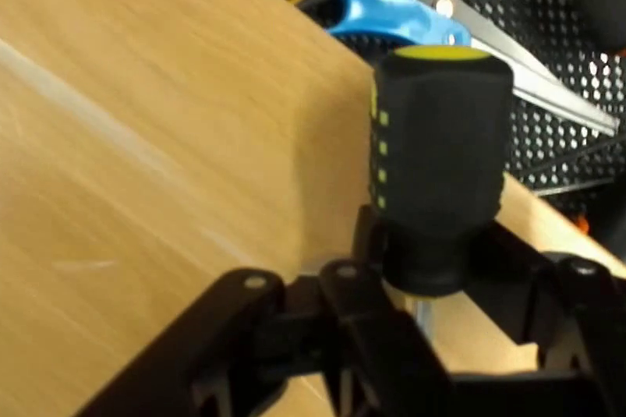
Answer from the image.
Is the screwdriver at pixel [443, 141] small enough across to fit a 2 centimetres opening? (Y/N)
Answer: N
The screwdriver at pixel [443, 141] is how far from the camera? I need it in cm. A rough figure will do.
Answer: It's 13 centimetres away.
